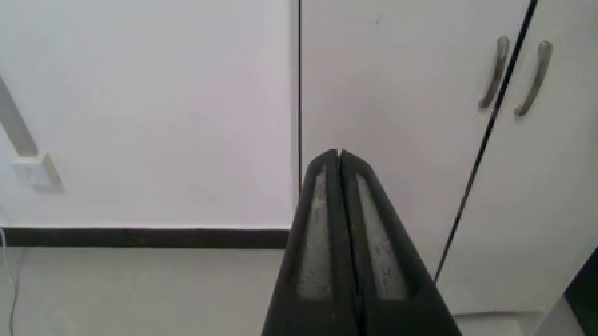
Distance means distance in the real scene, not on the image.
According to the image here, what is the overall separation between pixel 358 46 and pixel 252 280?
30.50 inches

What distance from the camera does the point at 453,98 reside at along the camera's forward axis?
56.8cm

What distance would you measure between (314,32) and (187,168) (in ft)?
2.031

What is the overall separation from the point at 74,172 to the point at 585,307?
1241 mm

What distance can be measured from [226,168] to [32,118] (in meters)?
0.422

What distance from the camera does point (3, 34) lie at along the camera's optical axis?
82.2 cm

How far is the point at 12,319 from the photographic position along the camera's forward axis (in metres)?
1.048

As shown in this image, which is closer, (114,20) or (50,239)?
(114,20)

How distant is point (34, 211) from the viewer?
3.685 ft

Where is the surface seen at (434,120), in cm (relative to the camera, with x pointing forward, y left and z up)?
(59.1, -18.2, 6.4)

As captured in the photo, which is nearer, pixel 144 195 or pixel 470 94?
pixel 470 94

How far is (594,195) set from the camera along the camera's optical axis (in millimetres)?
687

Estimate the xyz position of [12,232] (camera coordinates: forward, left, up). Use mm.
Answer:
(1163, 766, -173)

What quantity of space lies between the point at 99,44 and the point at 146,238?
1.772ft

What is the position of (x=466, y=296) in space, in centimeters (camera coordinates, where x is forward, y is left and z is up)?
(88.5, -34.3, -26.4)

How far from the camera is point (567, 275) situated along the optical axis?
82.2 centimetres

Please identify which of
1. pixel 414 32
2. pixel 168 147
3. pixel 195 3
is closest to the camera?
pixel 414 32

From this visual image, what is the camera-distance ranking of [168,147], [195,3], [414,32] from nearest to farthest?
1. [414,32]
2. [195,3]
3. [168,147]

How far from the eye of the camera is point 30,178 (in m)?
1.015

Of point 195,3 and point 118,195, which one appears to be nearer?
point 195,3

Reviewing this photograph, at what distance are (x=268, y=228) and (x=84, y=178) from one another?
0.467 m

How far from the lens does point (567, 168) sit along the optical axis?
65.1cm

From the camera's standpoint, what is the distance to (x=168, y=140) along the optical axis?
0.976 metres
